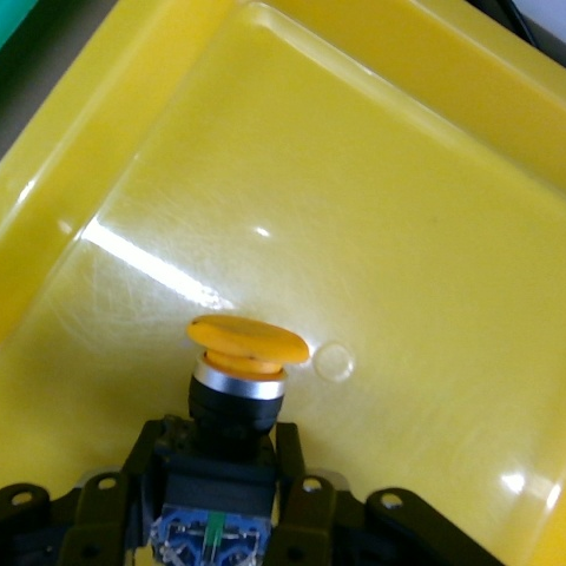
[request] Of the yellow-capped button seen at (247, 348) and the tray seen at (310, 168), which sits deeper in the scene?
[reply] The tray
